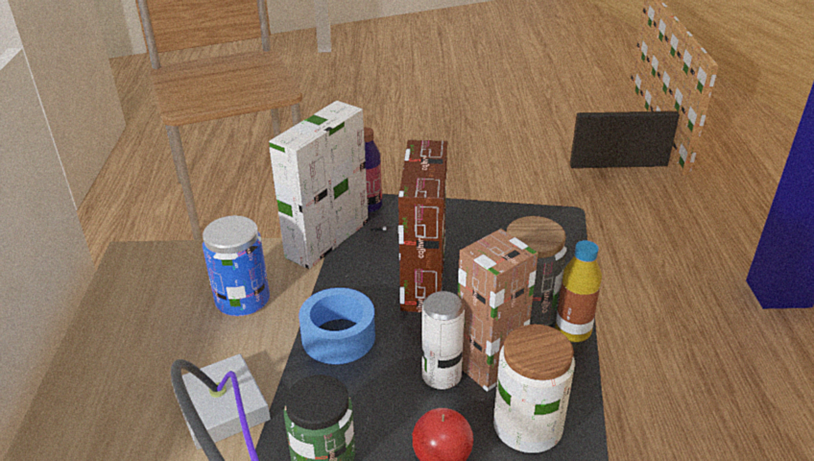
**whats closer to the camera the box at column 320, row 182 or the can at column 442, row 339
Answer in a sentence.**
Of the box at column 320, row 182 and the can at column 442, row 339, the one in front from the camera's view is the can.

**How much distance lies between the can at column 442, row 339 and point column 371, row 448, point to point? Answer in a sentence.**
distance from the can at column 442, row 339 to point column 371, row 448 is roughly 16.1 centimetres

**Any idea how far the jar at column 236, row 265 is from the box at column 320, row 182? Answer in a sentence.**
The distance separating the jar at column 236, row 265 and the box at column 320, row 182 is roughly 18.9 centimetres.

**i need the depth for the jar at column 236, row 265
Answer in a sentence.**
In this image, the depth of the jar at column 236, row 265 is roughly 105.5 centimetres.

